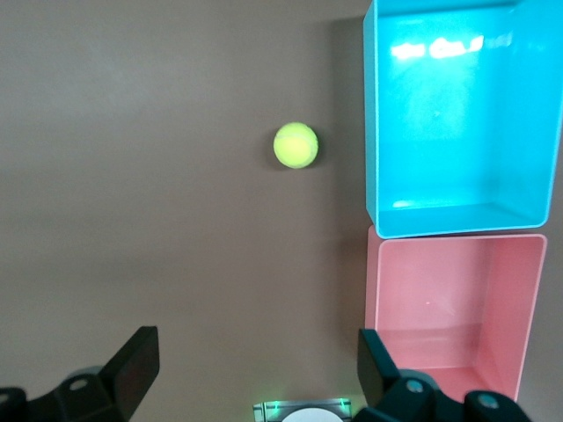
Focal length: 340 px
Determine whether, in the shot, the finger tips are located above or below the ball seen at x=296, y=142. In the shot, the finger tips are below the ball seen at x=296, y=142.
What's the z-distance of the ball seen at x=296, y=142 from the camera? The depth is 0.482 meters.
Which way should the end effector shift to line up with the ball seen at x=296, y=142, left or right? Right for the ball seen at x=296, y=142.
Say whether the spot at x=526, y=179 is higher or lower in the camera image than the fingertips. The spot at x=526, y=179 is higher in the camera image.
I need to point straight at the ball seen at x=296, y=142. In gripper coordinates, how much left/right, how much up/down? It's 0.031 meters to the right and 0.120 meters up in the gripper's frame.
